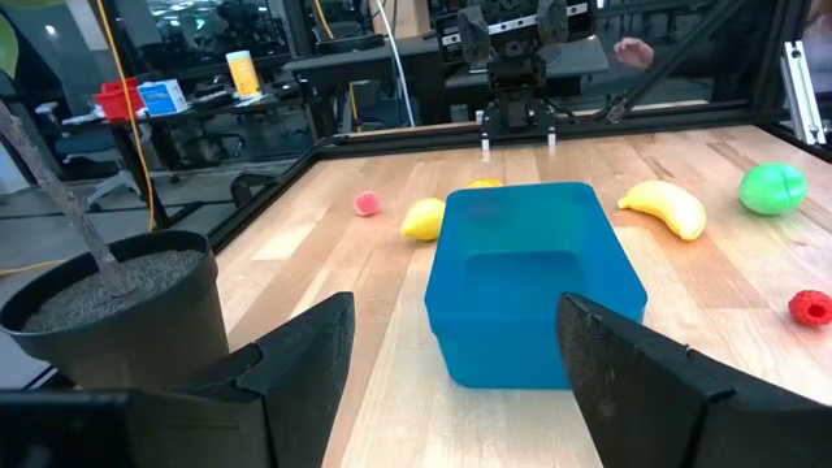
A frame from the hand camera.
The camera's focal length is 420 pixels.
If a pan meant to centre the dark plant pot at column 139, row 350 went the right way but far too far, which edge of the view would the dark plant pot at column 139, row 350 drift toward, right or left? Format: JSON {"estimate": "right"}
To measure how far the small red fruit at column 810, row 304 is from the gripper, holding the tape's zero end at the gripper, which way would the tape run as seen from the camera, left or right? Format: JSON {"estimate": "right"}
